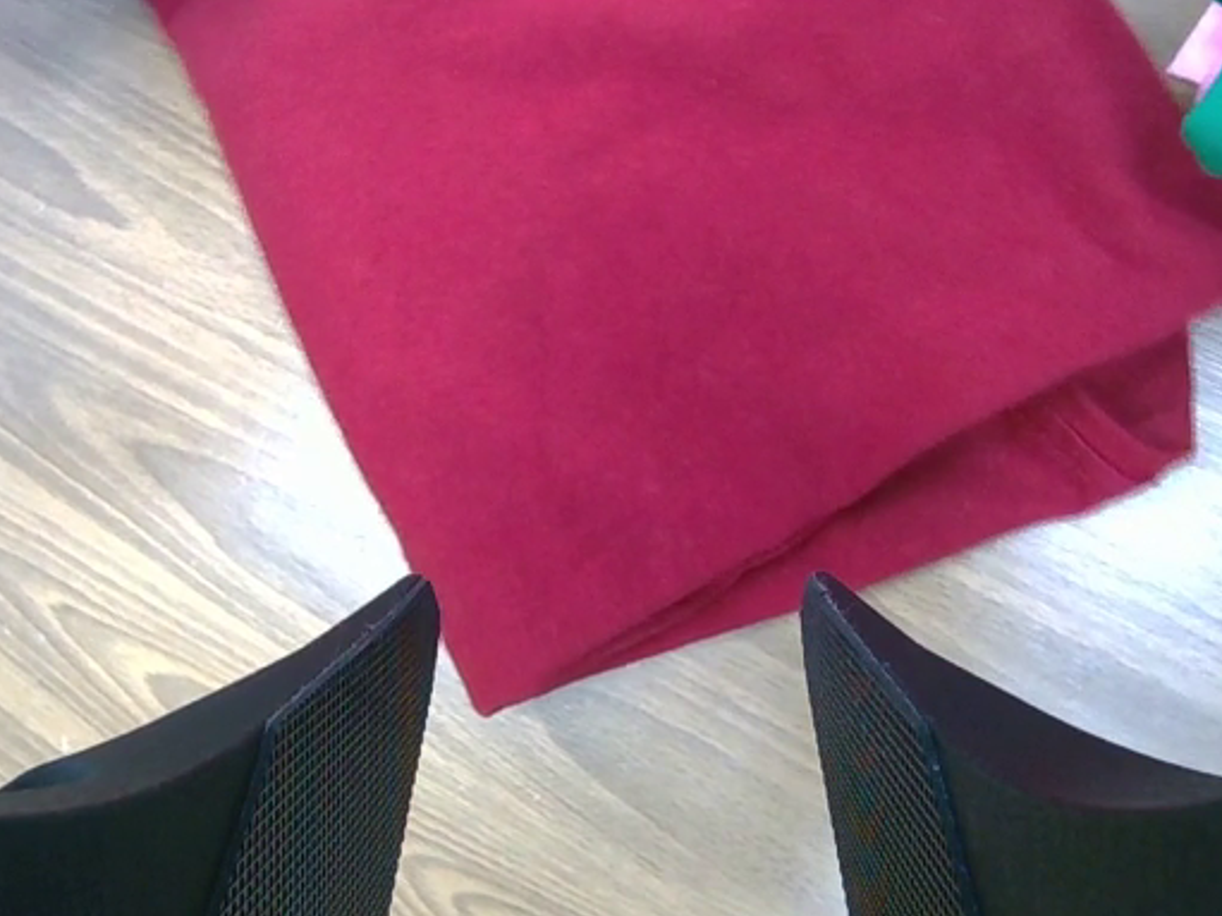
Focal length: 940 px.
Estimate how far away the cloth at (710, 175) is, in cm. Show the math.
Actual span: about 23.2 cm
Opposite edges: (292, 319), (1129, 31)
Apparent span = sqrt((1129 - 292)^2 + (319 - 31)^2) = 885 px
Depth = focal length * actual span / apparent span = 940 * 23.2 / 885 = 24.6 cm
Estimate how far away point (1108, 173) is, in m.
0.213
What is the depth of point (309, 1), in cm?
27.4
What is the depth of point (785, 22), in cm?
23.4
